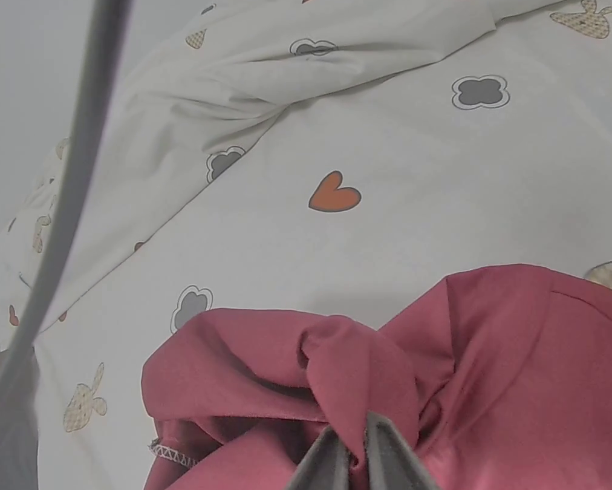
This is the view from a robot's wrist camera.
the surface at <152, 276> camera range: 302 mm
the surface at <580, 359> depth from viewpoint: 93 mm
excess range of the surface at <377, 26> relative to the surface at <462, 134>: 36 mm
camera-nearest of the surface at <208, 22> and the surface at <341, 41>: the surface at <341, 41>
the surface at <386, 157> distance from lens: 216 mm
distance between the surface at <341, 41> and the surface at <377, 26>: 33 mm
